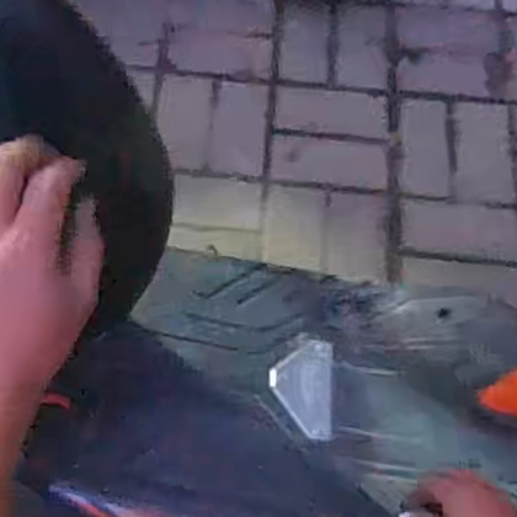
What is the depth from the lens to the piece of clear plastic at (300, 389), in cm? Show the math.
Edges: (310, 338), (310, 440)
Actual size across the view ≈ 9.9 cm
Size in pixels = 440 - 338 = 102 px
Focal length ≈ 720 px
Depth = focal length · actual size / size in pixels = 720 · 9.9 / 102 = 69.9 cm
